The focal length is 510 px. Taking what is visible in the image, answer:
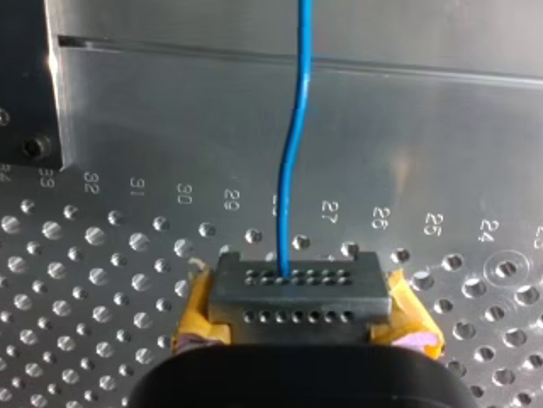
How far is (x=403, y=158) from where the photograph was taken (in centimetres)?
18.7

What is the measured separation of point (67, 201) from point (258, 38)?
10.8 centimetres

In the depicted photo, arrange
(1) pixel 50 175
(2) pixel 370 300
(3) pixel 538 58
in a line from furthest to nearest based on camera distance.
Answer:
(1) pixel 50 175, (3) pixel 538 58, (2) pixel 370 300

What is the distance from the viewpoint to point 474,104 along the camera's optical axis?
6.92 inches

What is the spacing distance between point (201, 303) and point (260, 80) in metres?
0.094

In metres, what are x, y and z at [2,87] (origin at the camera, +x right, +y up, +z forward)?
(-0.104, 0.045, 0.204)

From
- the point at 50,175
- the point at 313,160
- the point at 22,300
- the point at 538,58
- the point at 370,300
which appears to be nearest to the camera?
the point at 370,300

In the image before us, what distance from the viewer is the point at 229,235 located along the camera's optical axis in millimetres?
213

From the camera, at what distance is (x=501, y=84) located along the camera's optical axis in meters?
0.172

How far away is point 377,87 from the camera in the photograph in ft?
0.591

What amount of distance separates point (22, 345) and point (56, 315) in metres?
0.030

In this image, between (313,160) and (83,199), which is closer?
(313,160)

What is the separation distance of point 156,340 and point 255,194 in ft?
0.296

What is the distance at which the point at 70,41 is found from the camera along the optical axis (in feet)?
0.645

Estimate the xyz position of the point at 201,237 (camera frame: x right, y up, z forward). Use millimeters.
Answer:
(-30, -14, 216)

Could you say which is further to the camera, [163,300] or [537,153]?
[163,300]

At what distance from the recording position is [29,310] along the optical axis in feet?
0.814

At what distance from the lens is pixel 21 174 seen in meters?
0.222

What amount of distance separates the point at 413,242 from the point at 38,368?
0.648 ft

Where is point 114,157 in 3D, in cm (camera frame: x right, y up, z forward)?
(-6.3, 1.9, 21.0)

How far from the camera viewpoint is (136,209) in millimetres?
217

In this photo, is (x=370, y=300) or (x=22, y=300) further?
(x=22, y=300)

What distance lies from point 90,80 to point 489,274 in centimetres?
17.1
